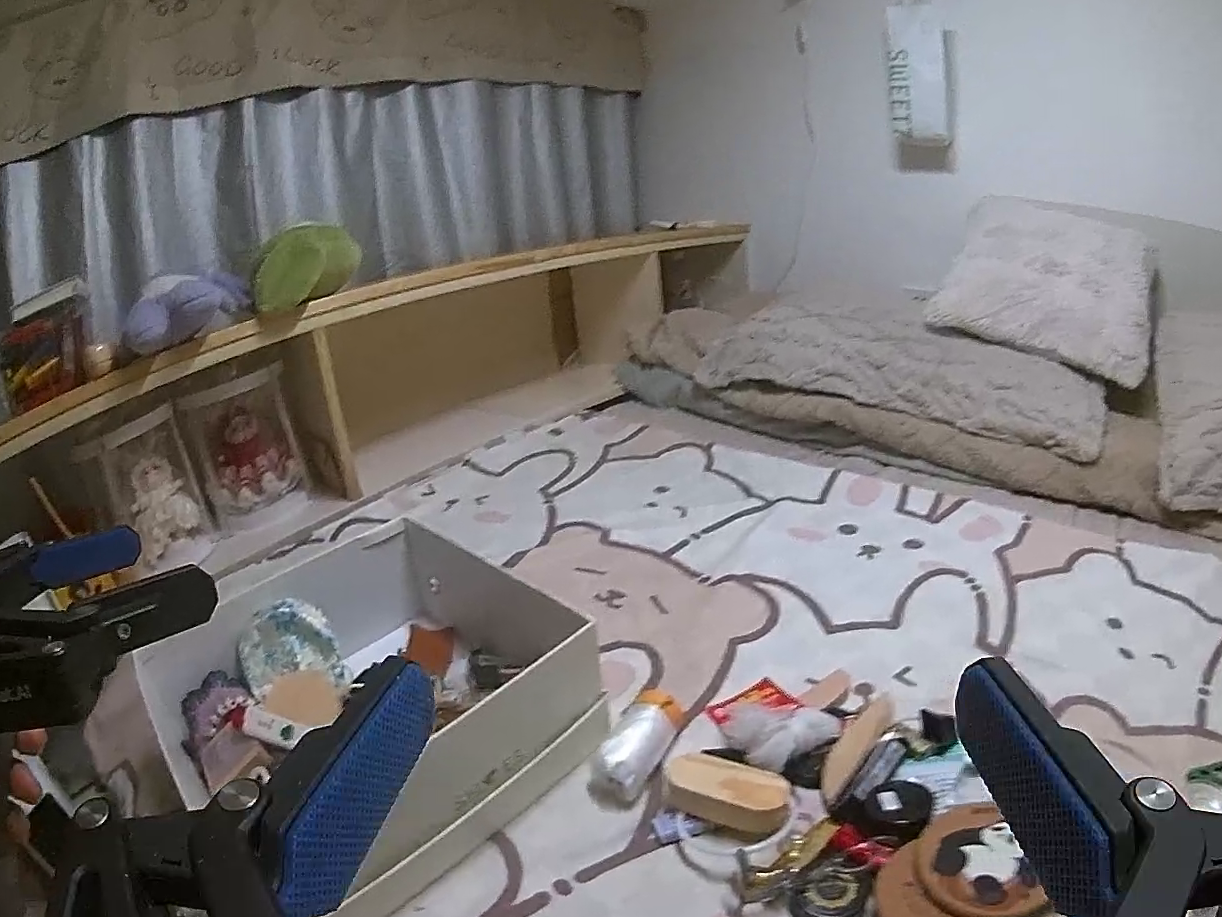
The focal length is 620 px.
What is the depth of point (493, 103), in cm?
108.3
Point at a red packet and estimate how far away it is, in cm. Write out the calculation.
Location: (768, 687)
Opposite edges: (705, 710), (787, 692)
Span in the image = √((787 − 705)² + (710 − 692)²) = 84 px
Real span ≈ 7.0 cm
Depth = focal length × real span / span in the image = 620 × 7.0 / 84 = 51.7 cm
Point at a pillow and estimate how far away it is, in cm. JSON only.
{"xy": [1040, 281], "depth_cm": 85.4}
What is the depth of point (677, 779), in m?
0.378
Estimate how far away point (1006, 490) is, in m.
0.793
